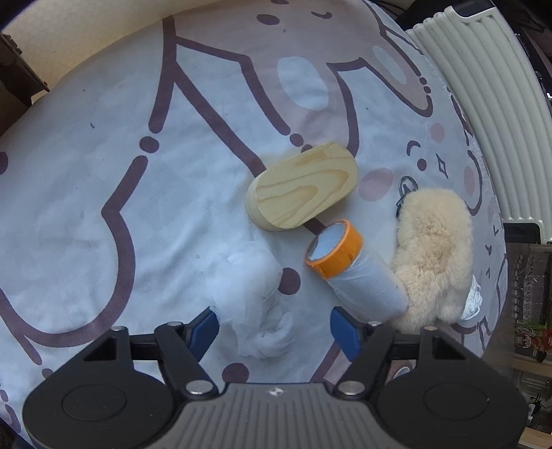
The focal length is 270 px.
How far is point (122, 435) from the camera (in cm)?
4.1
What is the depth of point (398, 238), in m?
0.233
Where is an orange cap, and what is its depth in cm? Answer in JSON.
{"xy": [343, 257], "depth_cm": 17.1}
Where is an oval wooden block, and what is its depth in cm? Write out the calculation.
Pixel: (302, 187)
Opposite edges: (285, 159), (318, 214)
Size in pixels = √((318 - 285)² + (214 - 159)²) = 64 px
Actual size ≈ 4.5 cm
Depth = focal length × actual size / size in pixels = 270 × 4.5 / 64 = 19.0 cm
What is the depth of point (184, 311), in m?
0.169
